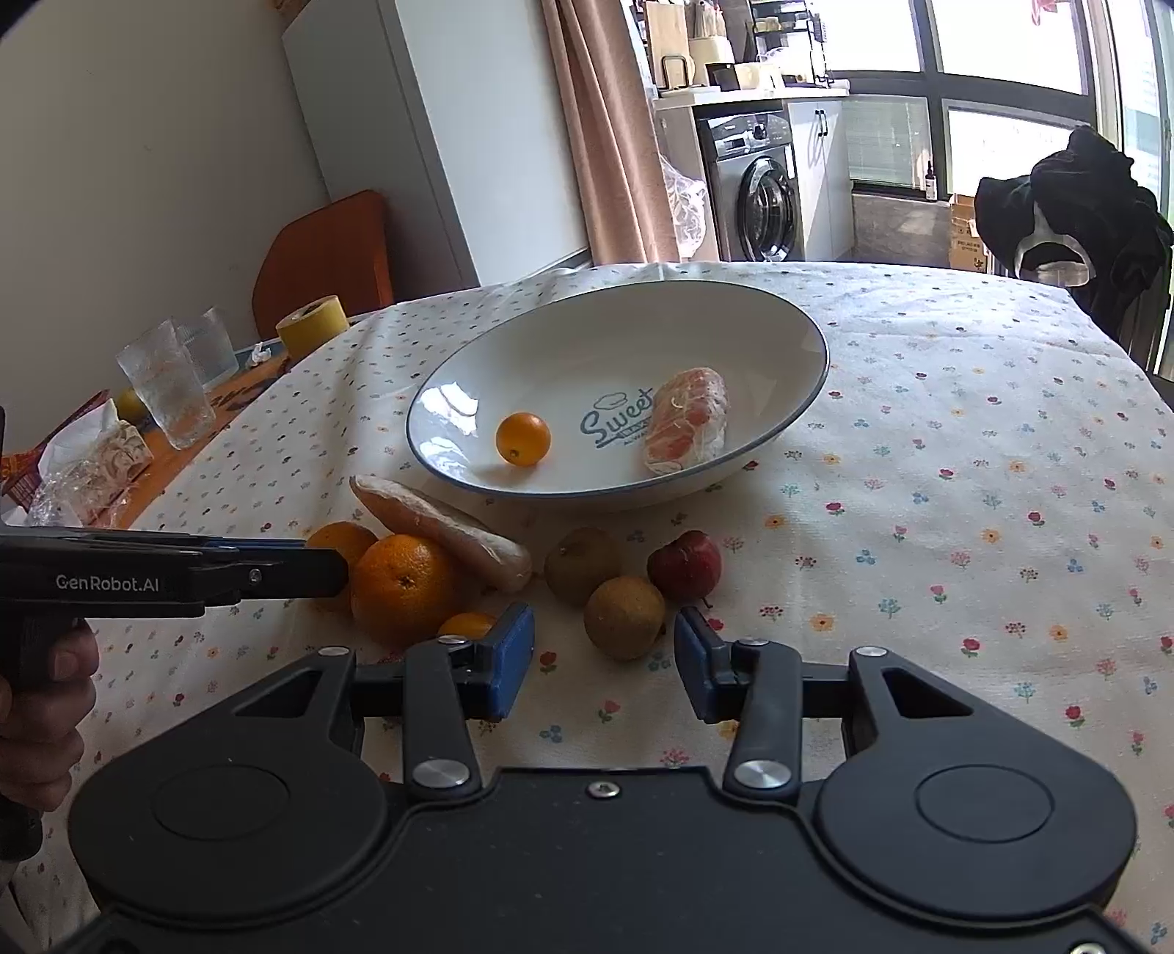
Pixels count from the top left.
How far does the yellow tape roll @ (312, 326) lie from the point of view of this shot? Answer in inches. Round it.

20 inches

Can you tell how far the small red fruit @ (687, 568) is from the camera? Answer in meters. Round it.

0.18 meters

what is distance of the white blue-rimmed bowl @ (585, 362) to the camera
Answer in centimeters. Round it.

33 centimeters

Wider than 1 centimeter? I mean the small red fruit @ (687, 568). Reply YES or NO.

YES

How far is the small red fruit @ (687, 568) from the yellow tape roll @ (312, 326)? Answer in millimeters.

517 millimeters

